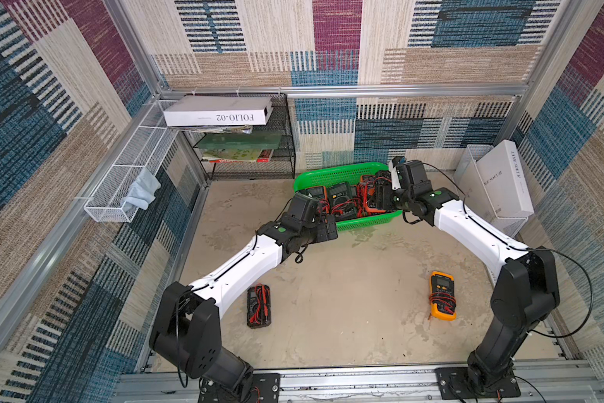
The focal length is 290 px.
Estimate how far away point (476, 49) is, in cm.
87.6
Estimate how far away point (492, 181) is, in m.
0.993
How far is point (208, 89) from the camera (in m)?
0.939
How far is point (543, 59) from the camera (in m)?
0.880
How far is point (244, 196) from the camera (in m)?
1.168
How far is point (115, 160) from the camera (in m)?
0.730
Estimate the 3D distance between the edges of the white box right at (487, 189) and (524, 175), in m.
0.113
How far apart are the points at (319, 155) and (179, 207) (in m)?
0.566
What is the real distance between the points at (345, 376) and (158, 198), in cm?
79.2
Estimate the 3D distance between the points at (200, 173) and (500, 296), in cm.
111.6
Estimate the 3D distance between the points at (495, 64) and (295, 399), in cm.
111.8
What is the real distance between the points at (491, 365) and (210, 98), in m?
1.042
